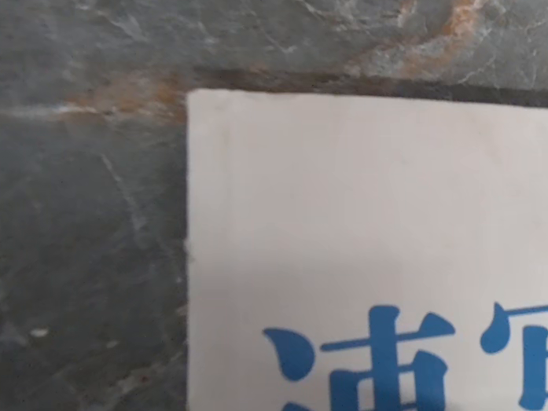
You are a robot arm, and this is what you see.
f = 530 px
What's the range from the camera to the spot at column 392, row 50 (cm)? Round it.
13 cm

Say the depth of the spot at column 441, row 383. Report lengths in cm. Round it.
10 cm

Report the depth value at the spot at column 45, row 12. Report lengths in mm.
119 mm

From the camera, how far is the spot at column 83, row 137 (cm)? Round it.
11 cm

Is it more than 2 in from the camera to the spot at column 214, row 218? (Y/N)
Y

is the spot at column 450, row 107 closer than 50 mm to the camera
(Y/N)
N

